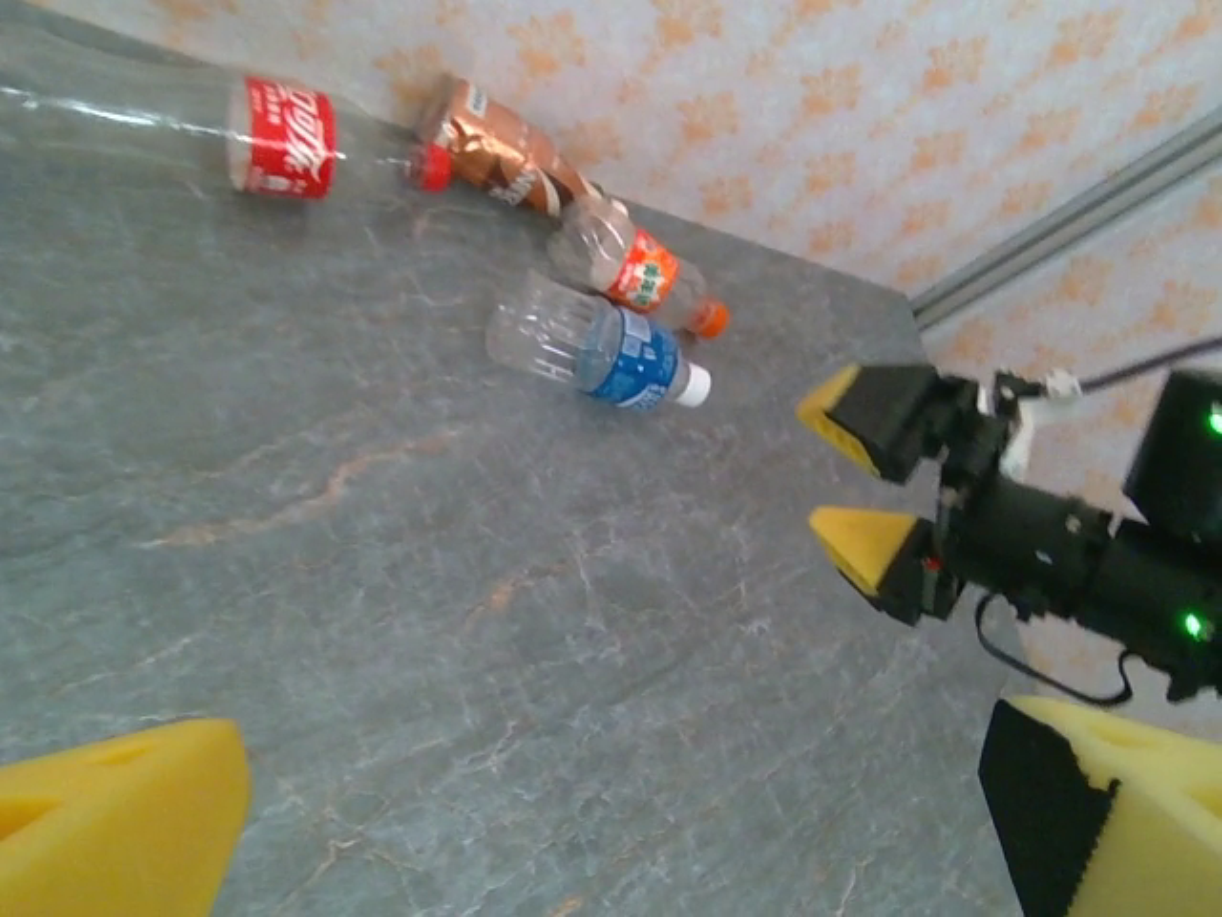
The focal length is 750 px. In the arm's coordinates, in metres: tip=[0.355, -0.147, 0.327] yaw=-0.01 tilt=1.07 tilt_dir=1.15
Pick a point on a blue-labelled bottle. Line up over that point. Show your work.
Blue-labelled bottle: at (558, 333)
Going straight down, the gripper lands at: (200, 818)
Gap right in the picture ~ 0.137 m
Gap up in the picture ~ 0.281 m
Picture right, in the arm's axes = (cos(yaw), sin(yaw)) = (cos(-0.01), sin(-0.01)) = (1.000, -0.010)
Picture up, in the arm's axes = (-sin(yaw), cos(yaw)) = (0.010, 1.000)
Move = gap right * picture right + gap up * picture up = 0.137 * (1.000, -0.010) + 0.281 * (0.010, 1.000) = (0.140, 0.280) m
Goal = tip + move = (0.355, -0.147) + (0.140, 0.280) = (0.495, 0.133) m
Length of the move = sqrt(0.140**2 + 0.280**2) = 0.313 m
Already lined up (within 0.02 m)? 0.313 >= 0.02, so no
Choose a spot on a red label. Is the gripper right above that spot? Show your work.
Red label: at (291, 115)
Going straight down, the gripper lands at: (200, 818)
Gap right in the picture ~ -0.043 m (as if seen from straight overhead; perspective puts the point's pixel right of the landing spot)
Gap up in the picture ~ 0.349 m
Picture right, in the arm's axes = (cos(yaw), sin(yaw)) = (cos(-0.01), sin(-0.01)) = (1.000, -0.010)
Picture up, in the arm's axes = (-sin(yaw), cos(yaw)) = (0.010, 1.000)
Move = gap right * picture right + gap up * picture up = -0.043 * (1.000, -0.010) + 0.349 * (0.010, 1.000) = (-0.040, 0.349) m
Goal = tip + move = (0.355, -0.147) + (-0.040, 0.349) = (0.315, 0.202) m
Length of the move = sqrt((-0.040)**2 + 0.349**2) = 0.351 m
Lined up (within 0.02 m)? 0.351 >= 0.02, so no
